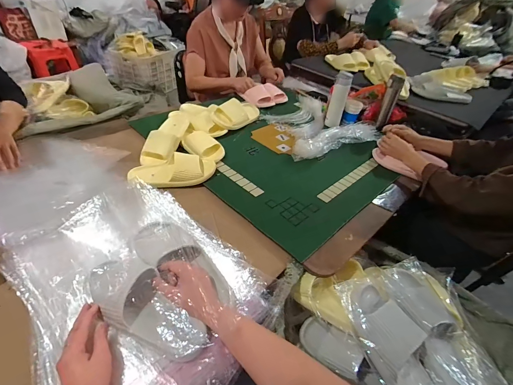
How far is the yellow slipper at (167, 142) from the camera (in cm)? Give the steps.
Edges: (179, 111), (147, 165)
Real span across the line of sight ≈ 22.0 cm
Span in pixels = √((179 − 147)² + (165 − 111)²) = 63 px
Focal length ≈ 280 px
Depth = focal length × real span / span in pixels = 280 × 22.0 / 63 = 97.8 cm
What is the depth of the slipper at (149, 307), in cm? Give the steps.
Edges: (103, 262), (189, 360)
Real span across the line of sight ≈ 22.8 cm
Span in pixels = √((189 − 103)² + (360 − 262)²) = 130 px
Depth = focal length × real span / span in pixels = 280 × 22.8 / 130 = 49.1 cm
